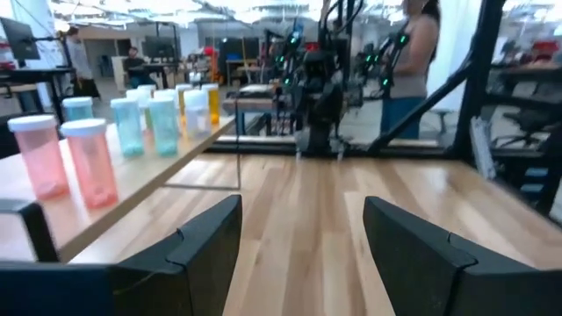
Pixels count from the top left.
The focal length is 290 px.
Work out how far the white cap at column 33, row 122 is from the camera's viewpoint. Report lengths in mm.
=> About 207 millimetres.
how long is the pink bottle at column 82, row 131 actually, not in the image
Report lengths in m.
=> Approximately 0.066 metres.
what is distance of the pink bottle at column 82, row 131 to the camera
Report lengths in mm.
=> It's roughly 198 millimetres from the lens.
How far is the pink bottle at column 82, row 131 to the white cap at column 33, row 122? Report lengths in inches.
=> Roughly 1.7 inches.
